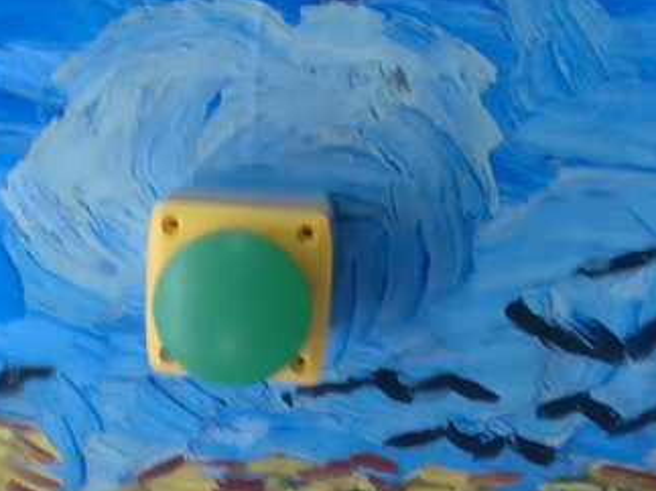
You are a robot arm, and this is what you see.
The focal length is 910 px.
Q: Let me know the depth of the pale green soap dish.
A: I don't see any pale green soap dish in this image.
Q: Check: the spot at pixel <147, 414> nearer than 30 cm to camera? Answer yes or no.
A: No.
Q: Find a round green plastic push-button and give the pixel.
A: <234, 307>
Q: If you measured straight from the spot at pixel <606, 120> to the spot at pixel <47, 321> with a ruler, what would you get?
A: 26.9 cm.
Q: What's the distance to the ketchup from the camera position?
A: I don't see any ketchup in this image.
